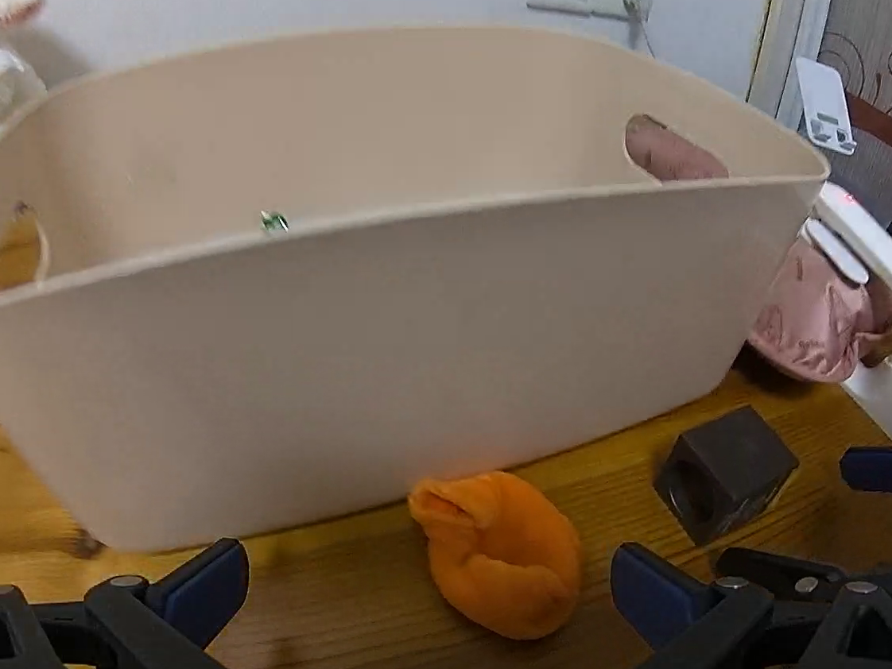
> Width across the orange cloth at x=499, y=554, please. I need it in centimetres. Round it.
5 cm
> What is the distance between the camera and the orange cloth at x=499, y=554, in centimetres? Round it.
18 cm
